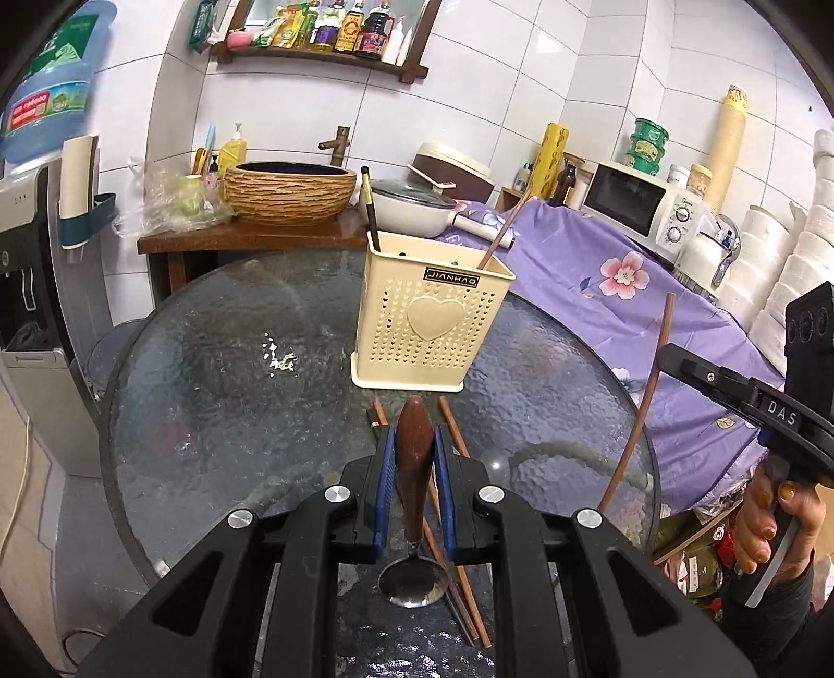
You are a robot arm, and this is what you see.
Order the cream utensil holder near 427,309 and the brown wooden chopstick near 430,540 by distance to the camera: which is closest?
The brown wooden chopstick.
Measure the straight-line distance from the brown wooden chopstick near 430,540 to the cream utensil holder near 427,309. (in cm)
Around 20.3 cm.
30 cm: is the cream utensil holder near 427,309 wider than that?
Nope.
